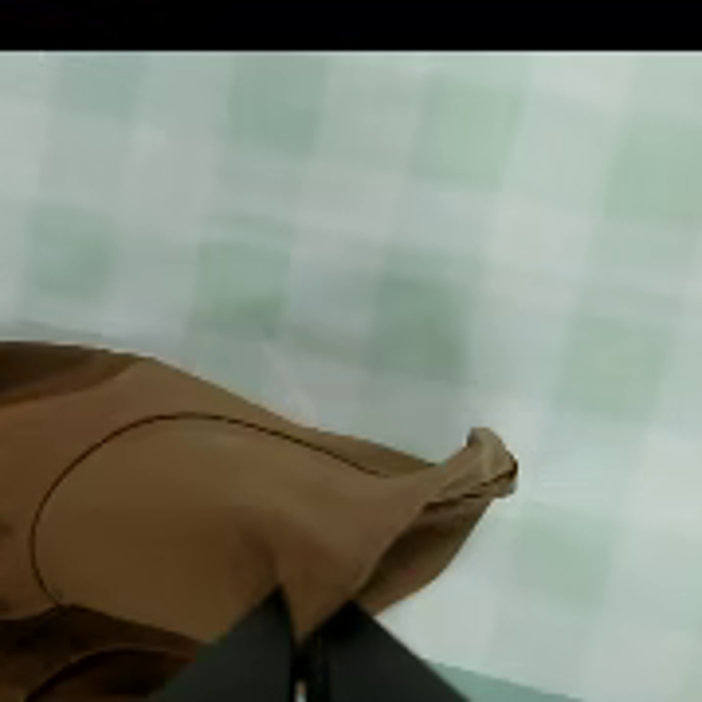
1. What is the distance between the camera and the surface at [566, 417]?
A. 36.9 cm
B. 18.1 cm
A. 36.9 cm
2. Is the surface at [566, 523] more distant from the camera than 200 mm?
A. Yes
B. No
A. Yes
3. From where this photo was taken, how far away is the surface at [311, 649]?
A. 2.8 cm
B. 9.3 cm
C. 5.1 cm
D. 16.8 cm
D. 16.8 cm
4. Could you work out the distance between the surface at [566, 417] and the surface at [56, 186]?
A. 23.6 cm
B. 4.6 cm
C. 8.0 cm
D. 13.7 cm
A. 23.6 cm
